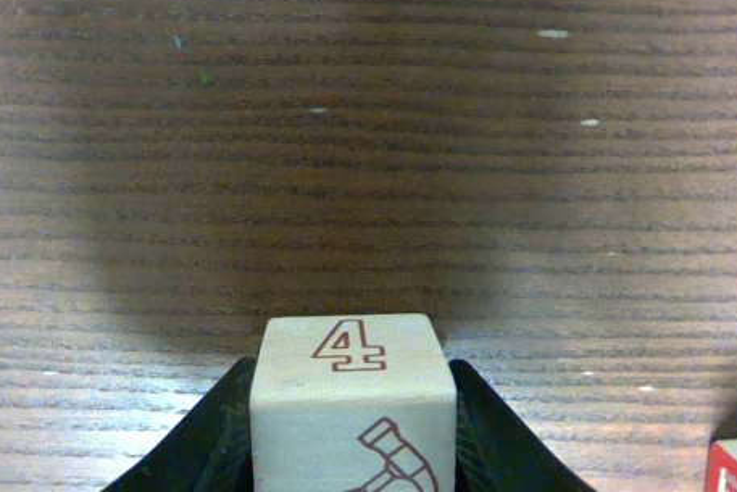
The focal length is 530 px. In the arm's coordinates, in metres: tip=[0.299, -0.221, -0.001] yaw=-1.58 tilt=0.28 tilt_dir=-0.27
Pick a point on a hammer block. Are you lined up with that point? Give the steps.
Hammer block: pixel (353, 387)
Where the gripper would land: (347, 388)
Gap right in the image ≈ 0.000 m
Gap up in the image ≈ 0.011 m
Image right, in the arm's axes = (cos(yaw), sin(yaw)) = (cos(-1.58), sin(-1.58)) = (-0.009, -1.000)
Image up, in the arm's axes = (-sin(yaw), cos(yaw)) = (1.000, -0.009)
Move = gap right · image right + gap up · image up = 0.000 · (-0.009, -1.000) + 0.011 · (1.000, -0.009) = (0.011, 0.000) m
Target = tip + move = (0.299, -0.221) + (0.011, 0.000) = (0.310, -0.221) m
Distance to move = √(0.011² + 0.000²) = 0.011 m
Lined up (within 0.02 m)? 0.011 < 0.02, so yes
